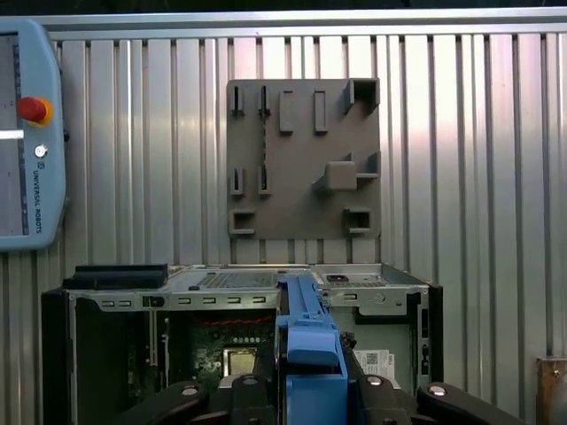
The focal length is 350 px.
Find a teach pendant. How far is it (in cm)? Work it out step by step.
Pixel: (27, 133)
Opposite edges: (33, 20), (33, 249)
Size in the image = 249 - 20 = 229 px
Actual size ~ 28.9 cm
Distance = focal length * actual size / size in the image = 350 * 28.9 / 229 = 44.2 cm
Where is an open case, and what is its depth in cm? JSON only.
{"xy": [116, 293], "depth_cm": 31.0}
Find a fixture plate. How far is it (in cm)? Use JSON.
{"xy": [301, 159], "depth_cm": 47.2}
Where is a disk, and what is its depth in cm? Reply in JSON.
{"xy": [310, 340], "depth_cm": 12.9}
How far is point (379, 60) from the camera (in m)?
0.483
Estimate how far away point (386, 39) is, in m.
0.487
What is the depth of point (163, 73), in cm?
48.1
